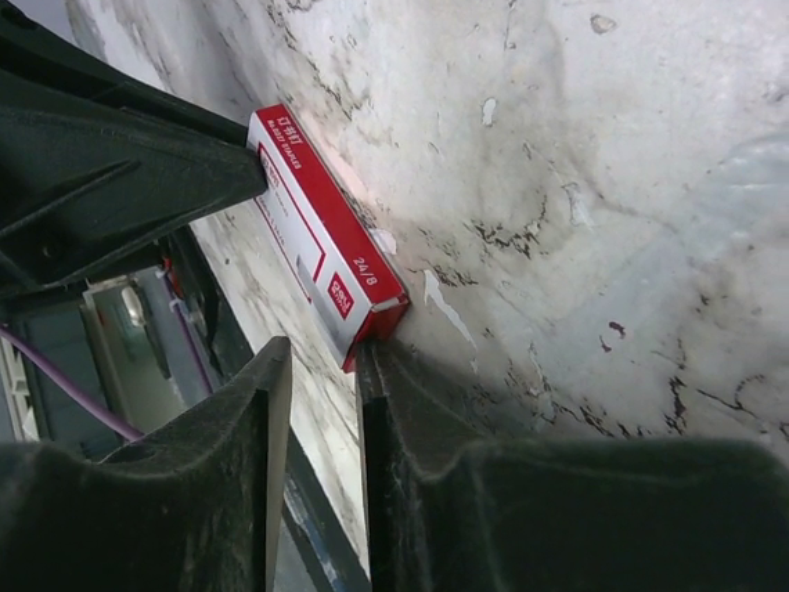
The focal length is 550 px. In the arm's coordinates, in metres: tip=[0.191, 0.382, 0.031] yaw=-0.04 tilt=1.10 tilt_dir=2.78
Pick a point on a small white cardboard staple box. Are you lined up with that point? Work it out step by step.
Small white cardboard staple box: pixel (350, 288)
Going straight down, the gripper lands at: (339, 339)
Error right in the image: about 0.006 m
Error up in the image: about 0.020 m
Image right, in the arm's axes = (cos(yaw), sin(yaw)) = (cos(-0.04), sin(-0.04)) = (0.999, -0.040)
Image up, in the arm's axes = (-sin(yaw), cos(yaw)) = (0.040, 0.999)
Move = error right * image right + error up * image up = 0.006 * (0.999, -0.040) + 0.020 * (0.040, 0.999) = (0.007, 0.020) m
Goal = tip + move = (0.191, 0.382) + (0.007, 0.020) = (0.198, 0.402) m
Distance to move = sqrt(0.007^2 + 0.020^2) = 0.021 m
Lined up (within 0.02 m)? 0.021 >= 0.02, so no
